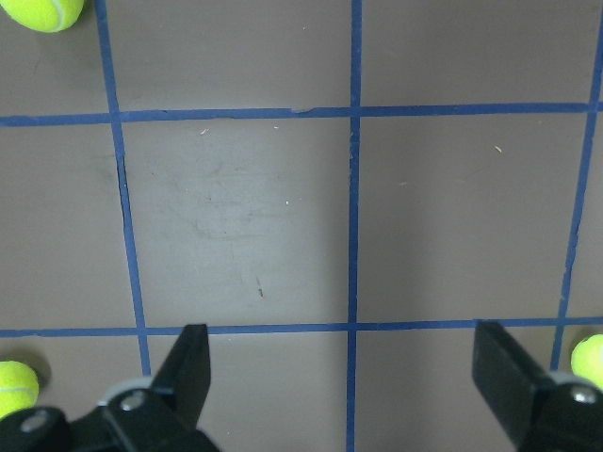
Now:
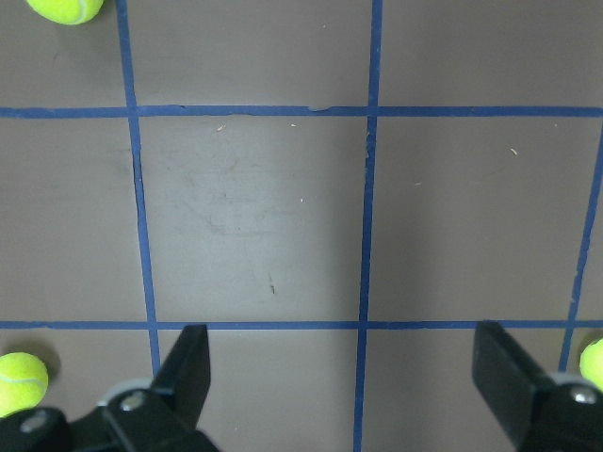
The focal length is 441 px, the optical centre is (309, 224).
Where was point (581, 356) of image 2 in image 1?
[572, 354]
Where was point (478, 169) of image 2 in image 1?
[463, 167]
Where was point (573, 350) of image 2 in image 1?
[564, 348]
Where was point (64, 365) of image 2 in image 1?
[54, 373]
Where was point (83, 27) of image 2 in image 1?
[63, 35]
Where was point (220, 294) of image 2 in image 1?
[209, 298]
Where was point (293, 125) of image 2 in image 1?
[276, 127]
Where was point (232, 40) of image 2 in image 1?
[212, 43]
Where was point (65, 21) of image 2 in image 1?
[44, 28]
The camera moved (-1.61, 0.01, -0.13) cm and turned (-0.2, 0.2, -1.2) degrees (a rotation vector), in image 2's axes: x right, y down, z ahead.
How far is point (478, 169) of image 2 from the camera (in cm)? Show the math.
Same point in image 1: (463, 167)
Lens distortion: small
Without the rotation = (463, 167) rotated by (0.2, -0.2, 1.2) degrees = (463, 169)
Disparity in x = 463 - 478 = -15 px
Pixels from centre = 463 - 309 = 154 px
Depth = (focal length * move right - pixels from centre * move ahead) / disparity = (441 * (-1.61) - 154 * (-0.13)) / (-15) = (-710.01 - (-20.02)) / (-15) = -689.99 / (-15) = 46.0 cm
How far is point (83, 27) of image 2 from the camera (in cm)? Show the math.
Same point in image 1: (63, 35)
Lens distortion: small
Without the rotation = (63, 35) rotated by (0.2, -0.2, 1.2) degrees = (65, 28)
Disparity in x = 65 - 83 = -18 px
Pixels from centre = 65 - 309 = -244 px
Depth = (focal length * move right - pixels from centre * move ahead) / disparity = (441 * (-1.61) - (-244) * (-0.13)) / (-18) = (-710.01 - 31.72) / (-18) = -741.73 / (-18) = 41.2 cm
